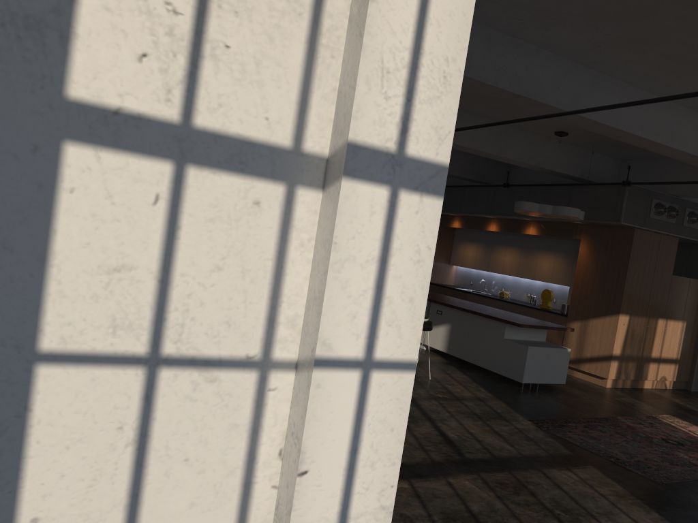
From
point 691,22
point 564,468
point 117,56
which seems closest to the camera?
point 117,56

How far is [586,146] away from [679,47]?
4.91m

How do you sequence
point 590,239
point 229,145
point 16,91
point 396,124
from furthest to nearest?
point 590,239, point 396,124, point 229,145, point 16,91

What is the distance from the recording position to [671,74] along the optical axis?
6150 millimetres

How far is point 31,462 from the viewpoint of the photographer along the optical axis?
1710 mm

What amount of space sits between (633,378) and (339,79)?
981cm

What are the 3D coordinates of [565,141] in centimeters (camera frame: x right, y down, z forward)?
(320, -223, 1014)

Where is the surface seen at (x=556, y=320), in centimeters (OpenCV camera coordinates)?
(336, 85, 1115)

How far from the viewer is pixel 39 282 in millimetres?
1664

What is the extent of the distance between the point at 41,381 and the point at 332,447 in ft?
2.98

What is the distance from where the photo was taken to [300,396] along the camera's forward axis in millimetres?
2024

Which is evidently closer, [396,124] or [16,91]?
[16,91]

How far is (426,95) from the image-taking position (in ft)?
6.69

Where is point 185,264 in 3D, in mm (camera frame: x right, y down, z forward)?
(-581, -31, 1851)

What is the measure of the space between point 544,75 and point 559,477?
3864mm

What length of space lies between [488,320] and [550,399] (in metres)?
1.64

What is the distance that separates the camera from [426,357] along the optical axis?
34.0ft

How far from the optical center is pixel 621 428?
745 cm

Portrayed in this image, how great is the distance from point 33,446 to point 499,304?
11365 millimetres

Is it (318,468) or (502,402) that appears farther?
(502,402)

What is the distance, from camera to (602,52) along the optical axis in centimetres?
584

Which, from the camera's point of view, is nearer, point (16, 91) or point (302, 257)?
point (16, 91)

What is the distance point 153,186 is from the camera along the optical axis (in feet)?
5.84
